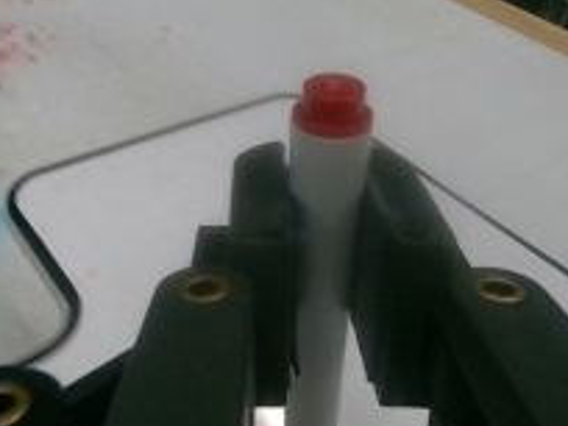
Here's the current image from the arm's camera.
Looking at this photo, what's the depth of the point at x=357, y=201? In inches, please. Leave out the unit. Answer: 4
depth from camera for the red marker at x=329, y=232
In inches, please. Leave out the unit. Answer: 4
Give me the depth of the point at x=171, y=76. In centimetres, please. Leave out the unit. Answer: 32
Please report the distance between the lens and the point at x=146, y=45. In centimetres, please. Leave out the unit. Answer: 34
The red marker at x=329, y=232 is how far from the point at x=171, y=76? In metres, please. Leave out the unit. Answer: 0.25
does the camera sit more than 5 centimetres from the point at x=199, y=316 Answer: yep
